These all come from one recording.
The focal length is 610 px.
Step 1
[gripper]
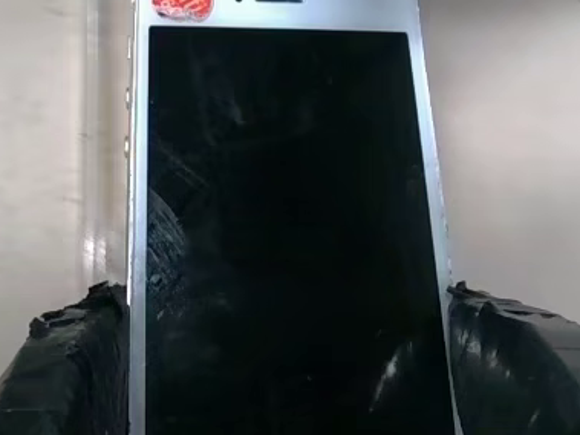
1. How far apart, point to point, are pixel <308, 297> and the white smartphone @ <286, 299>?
0.4cm
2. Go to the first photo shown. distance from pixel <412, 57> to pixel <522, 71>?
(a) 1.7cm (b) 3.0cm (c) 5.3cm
(b) 3.0cm
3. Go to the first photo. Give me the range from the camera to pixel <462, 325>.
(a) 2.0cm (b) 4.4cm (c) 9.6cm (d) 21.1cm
(c) 9.6cm
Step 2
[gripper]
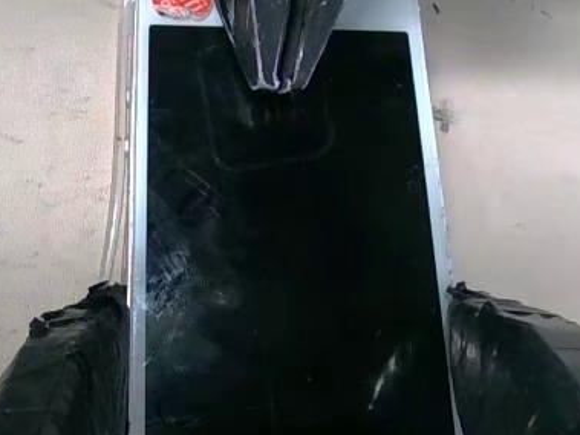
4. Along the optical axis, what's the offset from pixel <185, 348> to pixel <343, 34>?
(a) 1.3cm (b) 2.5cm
(b) 2.5cm
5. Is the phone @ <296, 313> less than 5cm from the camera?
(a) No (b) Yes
(a) No
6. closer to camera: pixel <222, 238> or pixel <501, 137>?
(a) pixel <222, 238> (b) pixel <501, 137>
(a) pixel <222, 238>
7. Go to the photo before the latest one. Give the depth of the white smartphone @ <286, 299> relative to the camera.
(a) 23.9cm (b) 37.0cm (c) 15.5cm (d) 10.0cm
(d) 10.0cm
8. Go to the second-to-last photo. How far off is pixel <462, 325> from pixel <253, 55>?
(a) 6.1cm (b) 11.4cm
(a) 6.1cm
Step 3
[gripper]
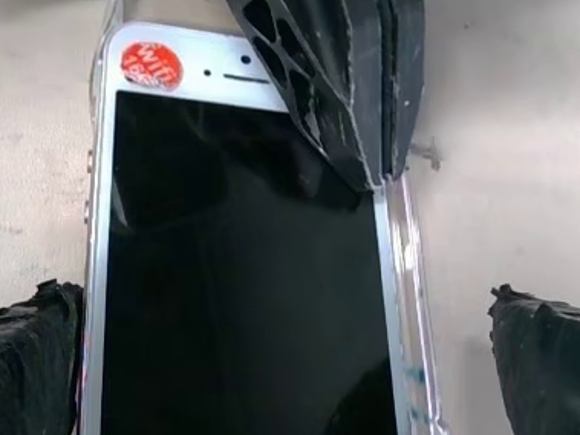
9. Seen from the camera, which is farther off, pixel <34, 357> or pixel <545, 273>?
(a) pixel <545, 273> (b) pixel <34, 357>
(a) pixel <545, 273>
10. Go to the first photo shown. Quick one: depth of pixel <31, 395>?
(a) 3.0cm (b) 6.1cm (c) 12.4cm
(b) 6.1cm
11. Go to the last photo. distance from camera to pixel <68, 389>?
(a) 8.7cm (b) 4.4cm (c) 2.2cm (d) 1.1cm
(a) 8.7cm
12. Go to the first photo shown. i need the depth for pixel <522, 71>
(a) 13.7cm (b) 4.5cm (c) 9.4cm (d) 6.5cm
(a) 13.7cm
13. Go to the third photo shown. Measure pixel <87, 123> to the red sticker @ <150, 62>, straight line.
1.7cm
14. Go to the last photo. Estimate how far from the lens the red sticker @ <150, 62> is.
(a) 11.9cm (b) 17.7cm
(a) 11.9cm
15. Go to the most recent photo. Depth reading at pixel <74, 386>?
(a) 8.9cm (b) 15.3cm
(a) 8.9cm
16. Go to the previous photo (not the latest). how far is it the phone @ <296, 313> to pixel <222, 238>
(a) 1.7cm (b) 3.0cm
(a) 1.7cm
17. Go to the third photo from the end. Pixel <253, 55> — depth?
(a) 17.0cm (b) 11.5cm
(b) 11.5cm
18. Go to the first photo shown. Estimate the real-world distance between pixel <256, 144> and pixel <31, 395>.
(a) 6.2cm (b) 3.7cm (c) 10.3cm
(a) 6.2cm
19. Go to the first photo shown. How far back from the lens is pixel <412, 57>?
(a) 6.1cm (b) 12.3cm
(b) 12.3cm
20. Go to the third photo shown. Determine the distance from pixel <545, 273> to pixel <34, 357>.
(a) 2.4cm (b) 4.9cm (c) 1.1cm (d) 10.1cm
(d) 10.1cm
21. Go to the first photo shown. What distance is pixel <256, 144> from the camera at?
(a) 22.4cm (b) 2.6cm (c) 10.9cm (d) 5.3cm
(c) 10.9cm
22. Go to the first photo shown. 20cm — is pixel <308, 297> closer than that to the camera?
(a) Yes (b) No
(a) Yes
